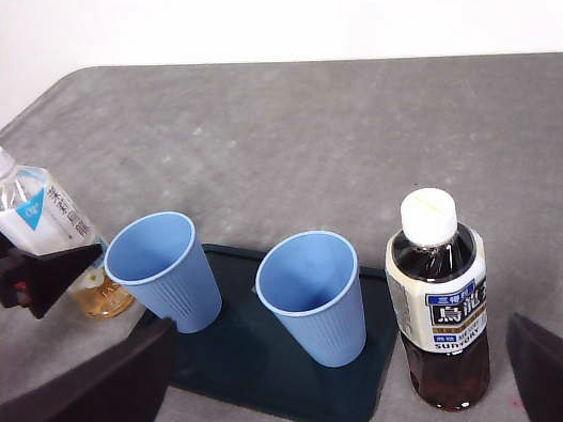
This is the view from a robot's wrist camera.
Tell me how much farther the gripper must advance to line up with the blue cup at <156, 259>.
323 mm or so.
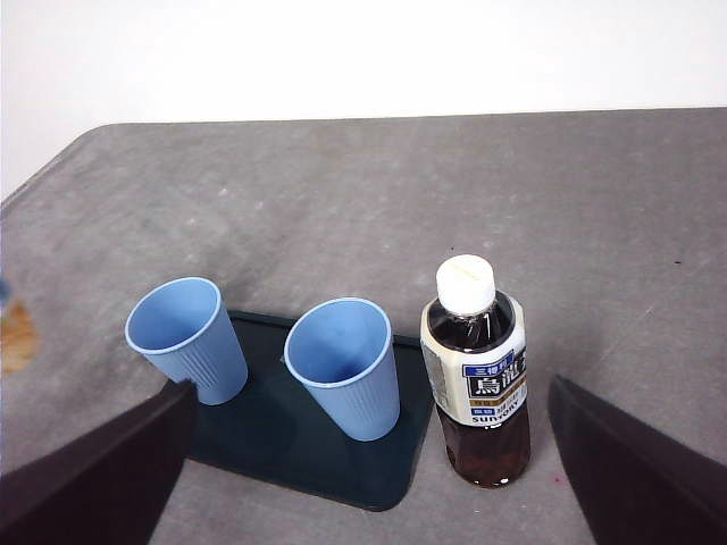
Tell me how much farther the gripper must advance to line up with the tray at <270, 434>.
270 mm or so.
